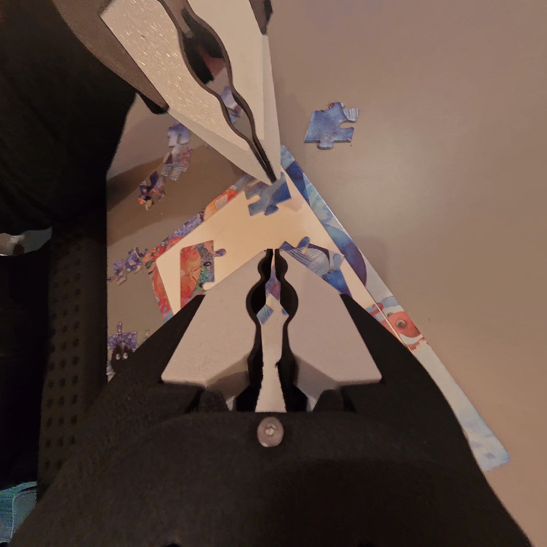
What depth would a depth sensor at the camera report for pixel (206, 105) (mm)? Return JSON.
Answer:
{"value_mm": 118}
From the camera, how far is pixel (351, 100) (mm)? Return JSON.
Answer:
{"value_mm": 221}
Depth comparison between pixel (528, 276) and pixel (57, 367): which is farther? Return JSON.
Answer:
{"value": "pixel (57, 367)"}
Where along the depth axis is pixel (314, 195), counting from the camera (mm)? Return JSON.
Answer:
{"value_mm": 219}
